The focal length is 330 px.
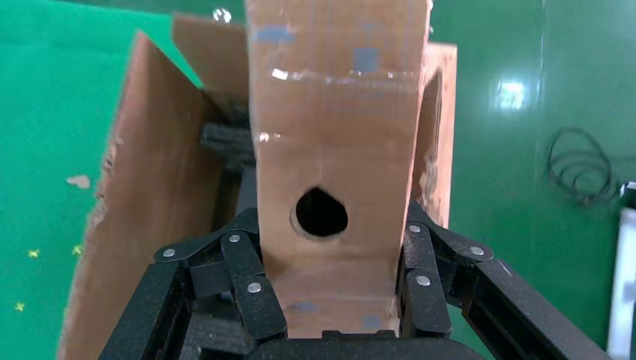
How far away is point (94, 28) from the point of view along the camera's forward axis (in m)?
0.495

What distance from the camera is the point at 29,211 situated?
48.6cm

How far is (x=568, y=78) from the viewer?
0.537 metres

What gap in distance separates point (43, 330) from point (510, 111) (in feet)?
2.610

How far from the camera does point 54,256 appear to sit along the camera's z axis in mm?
484

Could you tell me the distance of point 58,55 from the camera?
492mm

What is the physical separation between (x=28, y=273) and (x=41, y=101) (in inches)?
10.17

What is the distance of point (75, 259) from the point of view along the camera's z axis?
1.590ft

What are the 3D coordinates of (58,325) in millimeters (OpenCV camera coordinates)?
(-388, 211, 480)

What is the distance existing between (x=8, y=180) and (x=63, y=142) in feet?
0.323

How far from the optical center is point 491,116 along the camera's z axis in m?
0.531

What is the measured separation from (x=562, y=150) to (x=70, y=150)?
777mm

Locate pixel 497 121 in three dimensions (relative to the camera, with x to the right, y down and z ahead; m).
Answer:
(0.290, -0.102, 0.531)

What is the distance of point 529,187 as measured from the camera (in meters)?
0.529

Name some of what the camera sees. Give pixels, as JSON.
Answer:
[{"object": "box", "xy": [334, 135]}]
